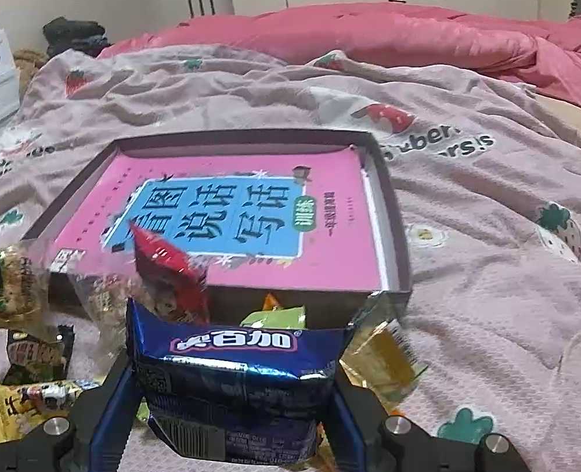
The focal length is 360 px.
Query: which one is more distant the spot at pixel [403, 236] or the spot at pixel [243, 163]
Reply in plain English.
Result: The spot at pixel [243, 163] is farther.
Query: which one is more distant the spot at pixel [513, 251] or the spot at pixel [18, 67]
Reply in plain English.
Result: The spot at pixel [18, 67] is farther.
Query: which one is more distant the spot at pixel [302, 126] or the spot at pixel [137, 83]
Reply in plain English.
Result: The spot at pixel [137, 83] is farther.
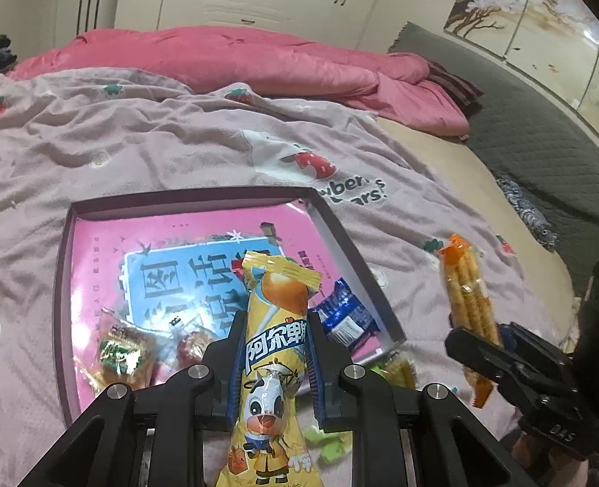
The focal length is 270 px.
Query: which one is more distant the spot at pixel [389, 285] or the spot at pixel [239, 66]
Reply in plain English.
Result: The spot at pixel [239, 66] is farther.
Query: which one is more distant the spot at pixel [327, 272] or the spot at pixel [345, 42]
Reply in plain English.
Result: The spot at pixel [345, 42] is farther.
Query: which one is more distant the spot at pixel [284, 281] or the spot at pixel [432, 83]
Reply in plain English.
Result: The spot at pixel [432, 83] is farther.
